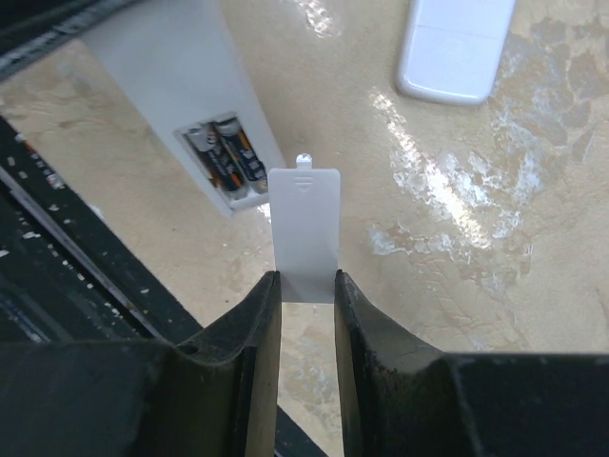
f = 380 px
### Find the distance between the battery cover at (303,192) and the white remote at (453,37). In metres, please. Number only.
0.14

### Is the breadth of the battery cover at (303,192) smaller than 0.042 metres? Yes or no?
yes

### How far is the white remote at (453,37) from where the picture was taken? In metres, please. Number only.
0.20

